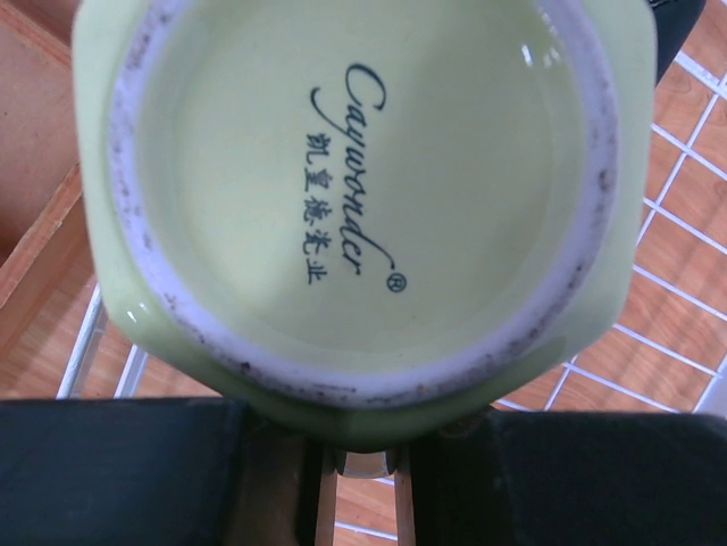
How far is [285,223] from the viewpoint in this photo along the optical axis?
2.49 inches

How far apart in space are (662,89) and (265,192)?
244 millimetres

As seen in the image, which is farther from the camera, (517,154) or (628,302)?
(628,302)

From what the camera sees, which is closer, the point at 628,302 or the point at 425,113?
the point at 425,113

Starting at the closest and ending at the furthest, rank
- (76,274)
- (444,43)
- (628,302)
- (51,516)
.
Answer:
(51,516) → (444,43) → (76,274) → (628,302)

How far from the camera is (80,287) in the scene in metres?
0.192

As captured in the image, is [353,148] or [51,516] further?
[353,148]

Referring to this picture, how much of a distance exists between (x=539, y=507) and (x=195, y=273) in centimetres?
5.1

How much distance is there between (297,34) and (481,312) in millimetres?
46

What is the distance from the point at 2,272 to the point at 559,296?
16.6 centimetres

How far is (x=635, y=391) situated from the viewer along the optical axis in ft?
0.881

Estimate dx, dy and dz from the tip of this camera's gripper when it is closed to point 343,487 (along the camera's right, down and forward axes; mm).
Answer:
(-14, 97, 94)

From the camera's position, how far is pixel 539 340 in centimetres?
6.4

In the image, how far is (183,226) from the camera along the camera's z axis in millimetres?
63

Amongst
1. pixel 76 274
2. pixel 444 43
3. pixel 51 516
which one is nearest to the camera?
pixel 51 516

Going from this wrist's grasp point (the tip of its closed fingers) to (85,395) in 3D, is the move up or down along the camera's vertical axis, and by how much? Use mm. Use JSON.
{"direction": "down", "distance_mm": 36}

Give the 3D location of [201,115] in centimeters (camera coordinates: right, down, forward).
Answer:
(-2.4, -2.3, 6.1)

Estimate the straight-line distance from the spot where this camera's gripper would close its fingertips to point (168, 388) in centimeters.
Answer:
11.9

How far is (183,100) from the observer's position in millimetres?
61

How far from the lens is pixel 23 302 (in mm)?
162

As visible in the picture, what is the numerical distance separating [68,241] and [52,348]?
0.212ft

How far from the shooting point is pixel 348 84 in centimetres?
6.2

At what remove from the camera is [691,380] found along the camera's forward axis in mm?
275

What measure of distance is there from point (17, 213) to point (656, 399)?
0.350 meters

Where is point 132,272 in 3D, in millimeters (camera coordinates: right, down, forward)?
(-34, -1, 63)

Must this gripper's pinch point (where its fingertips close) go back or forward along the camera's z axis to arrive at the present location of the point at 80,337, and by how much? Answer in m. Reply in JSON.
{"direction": "forward", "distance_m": 0.047}

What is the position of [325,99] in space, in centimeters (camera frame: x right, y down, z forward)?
(-0.6, -2.5, 6.2)
